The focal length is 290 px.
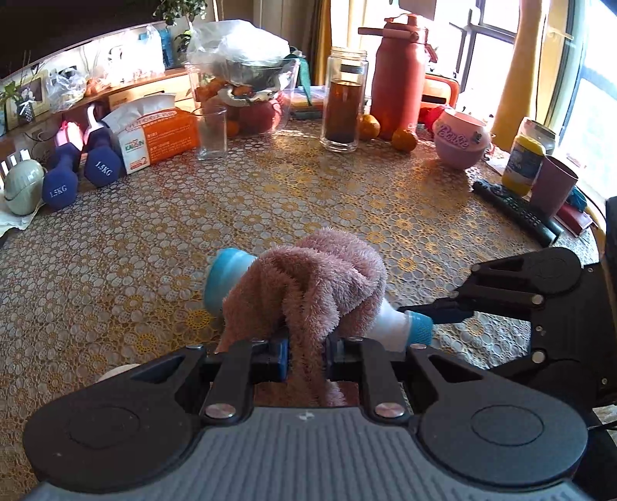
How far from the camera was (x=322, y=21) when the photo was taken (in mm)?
1164

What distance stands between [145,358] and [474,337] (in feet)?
0.899

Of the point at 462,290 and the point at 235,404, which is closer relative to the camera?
the point at 235,404

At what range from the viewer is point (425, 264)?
281mm

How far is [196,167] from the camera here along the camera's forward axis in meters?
0.403

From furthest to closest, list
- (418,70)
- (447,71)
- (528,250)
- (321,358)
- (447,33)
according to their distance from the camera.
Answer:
(447,71)
(447,33)
(418,70)
(528,250)
(321,358)

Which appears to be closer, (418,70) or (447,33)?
(418,70)

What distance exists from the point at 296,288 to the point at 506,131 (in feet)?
3.557

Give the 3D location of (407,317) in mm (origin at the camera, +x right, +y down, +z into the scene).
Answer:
(66, 40, 177)

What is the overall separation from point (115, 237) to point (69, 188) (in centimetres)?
15.3

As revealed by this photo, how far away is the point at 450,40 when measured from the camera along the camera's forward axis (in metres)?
1.861

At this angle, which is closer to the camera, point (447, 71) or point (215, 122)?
point (215, 122)

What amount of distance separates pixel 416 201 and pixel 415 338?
0.247 m

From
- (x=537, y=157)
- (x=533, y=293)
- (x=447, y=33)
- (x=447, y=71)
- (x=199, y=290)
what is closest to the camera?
(x=533, y=293)

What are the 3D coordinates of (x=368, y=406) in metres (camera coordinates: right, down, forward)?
(0.015, 0.036, 0.062)

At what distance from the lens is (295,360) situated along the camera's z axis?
11.6cm

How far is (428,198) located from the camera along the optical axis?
377 mm

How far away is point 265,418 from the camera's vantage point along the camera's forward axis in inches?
2.26

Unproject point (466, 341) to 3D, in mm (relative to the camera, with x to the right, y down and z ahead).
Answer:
(140, 74, 215)

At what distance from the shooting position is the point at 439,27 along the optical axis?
1.656 m

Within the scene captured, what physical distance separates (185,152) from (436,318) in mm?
450

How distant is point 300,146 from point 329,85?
0.390 feet

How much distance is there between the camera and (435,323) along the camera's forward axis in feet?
0.628
